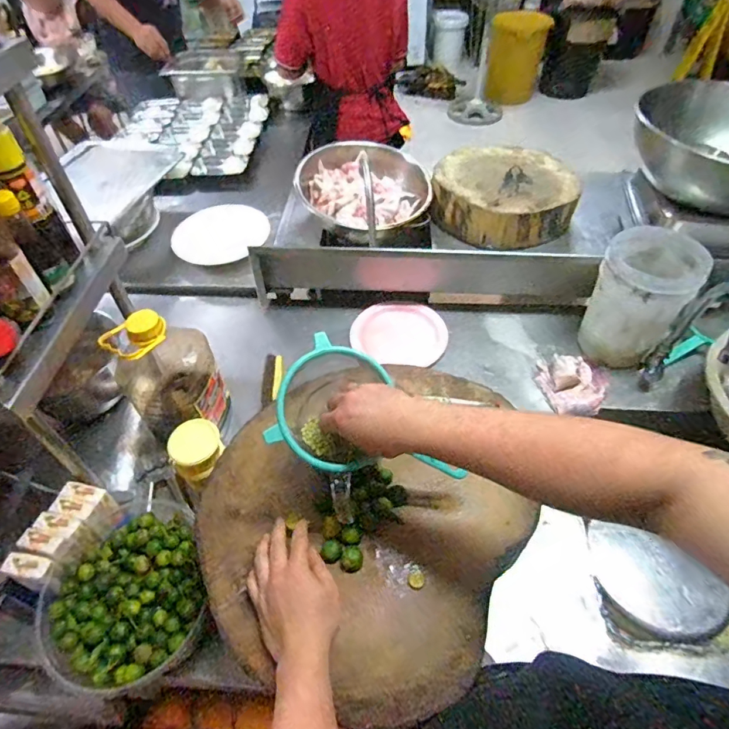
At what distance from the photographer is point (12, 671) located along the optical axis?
0.67m

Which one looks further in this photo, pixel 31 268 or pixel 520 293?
pixel 520 293

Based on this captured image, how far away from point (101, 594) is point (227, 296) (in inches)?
27.11

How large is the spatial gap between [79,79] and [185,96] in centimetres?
94.8

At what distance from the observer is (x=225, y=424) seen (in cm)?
92.7

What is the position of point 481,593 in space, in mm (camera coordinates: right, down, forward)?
(134, 262, 554)

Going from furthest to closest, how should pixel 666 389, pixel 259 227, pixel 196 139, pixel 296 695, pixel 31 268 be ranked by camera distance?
pixel 196 139 > pixel 259 227 > pixel 666 389 > pixel 31 268 > pixel 296 695

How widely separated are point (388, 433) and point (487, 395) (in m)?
0.29

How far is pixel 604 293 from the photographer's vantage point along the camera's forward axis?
36.25 inches

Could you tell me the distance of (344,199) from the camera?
1.18 m

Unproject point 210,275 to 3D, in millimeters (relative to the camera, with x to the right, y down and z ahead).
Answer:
(-392, -228, 1149)

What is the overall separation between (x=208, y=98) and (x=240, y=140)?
0.38 meters

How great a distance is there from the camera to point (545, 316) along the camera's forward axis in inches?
42.72

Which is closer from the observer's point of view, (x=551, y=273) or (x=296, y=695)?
(x=296, y=695)

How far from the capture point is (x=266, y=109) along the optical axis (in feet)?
5.53

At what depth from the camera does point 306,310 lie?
3.598 feet

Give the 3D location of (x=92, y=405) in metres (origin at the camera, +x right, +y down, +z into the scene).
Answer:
(-0.530, 0.078, 0.885)

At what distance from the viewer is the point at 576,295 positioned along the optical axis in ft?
3.41

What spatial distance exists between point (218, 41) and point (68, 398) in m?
2.24

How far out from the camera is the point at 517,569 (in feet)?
2.47

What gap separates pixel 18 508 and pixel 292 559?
1.737ft

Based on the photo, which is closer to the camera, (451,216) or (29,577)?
(29,577)

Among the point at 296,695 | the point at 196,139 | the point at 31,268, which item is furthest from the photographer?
the point at 196,139
